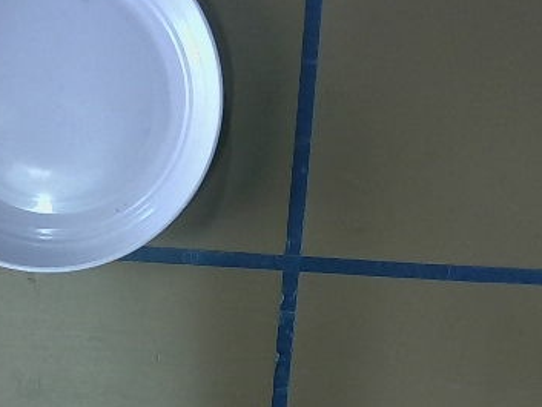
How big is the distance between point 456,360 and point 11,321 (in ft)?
0.923

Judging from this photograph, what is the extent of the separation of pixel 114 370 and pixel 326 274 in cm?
14.6

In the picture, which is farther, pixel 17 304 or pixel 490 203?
pixel 490 203

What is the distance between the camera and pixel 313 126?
0.436 m

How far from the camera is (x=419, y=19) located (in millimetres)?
437

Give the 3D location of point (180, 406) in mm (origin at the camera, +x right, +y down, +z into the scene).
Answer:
(-57, 128, 443)

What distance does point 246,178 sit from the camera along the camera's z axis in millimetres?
434

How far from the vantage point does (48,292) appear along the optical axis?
42.6 centimetres

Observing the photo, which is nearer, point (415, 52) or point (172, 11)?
point (172, 11)

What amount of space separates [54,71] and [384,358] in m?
0.270

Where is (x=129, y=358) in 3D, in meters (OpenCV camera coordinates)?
(-0.088, 0.097, 0.436)

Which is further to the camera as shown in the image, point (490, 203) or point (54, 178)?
point (490, 203)

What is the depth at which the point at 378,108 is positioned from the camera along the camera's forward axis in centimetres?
43.9

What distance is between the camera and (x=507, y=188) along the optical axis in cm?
45.4

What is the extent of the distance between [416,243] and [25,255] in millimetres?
238

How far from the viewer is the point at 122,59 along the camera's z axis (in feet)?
1.364

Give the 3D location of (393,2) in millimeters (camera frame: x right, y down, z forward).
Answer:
(72, -120, 434)

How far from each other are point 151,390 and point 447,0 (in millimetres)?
299

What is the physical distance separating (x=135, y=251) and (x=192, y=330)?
0.062 m

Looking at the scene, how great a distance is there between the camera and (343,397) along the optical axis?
45.5 cm

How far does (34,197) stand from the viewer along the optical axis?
0.417 metres
